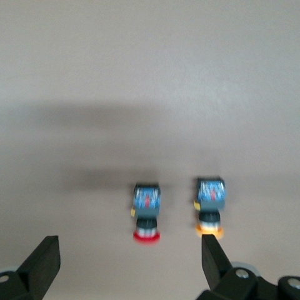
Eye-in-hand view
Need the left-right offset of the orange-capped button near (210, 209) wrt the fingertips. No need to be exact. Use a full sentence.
Seen from the wrist camera, the orange-capped button near (210, 209) is offset from the fingertips by 99 mm right.

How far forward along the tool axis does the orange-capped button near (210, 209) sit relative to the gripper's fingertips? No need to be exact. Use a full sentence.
In the gripper's forward direction, the gap from the tips to the orange-capped button near (210, 209) measures 157 mm.

